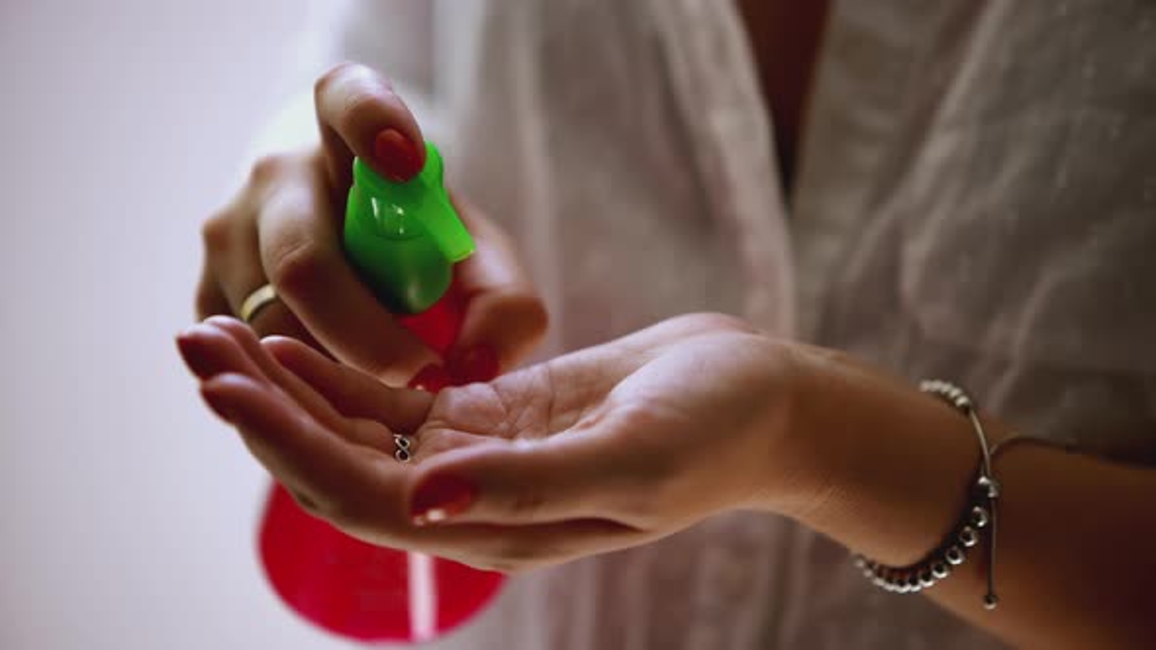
Q: What gripper opening do I need for the beaded bracelet located at (963, 531)?
A: Around 56 mm across.
Q: How far should the jaws open to grab the green pump cap located at (404, 235)?
A: Around 31 mm, I'd say.
Q: Distance of the green pump cap located at (404, 235) from the lens?
A: Around 302 mm.
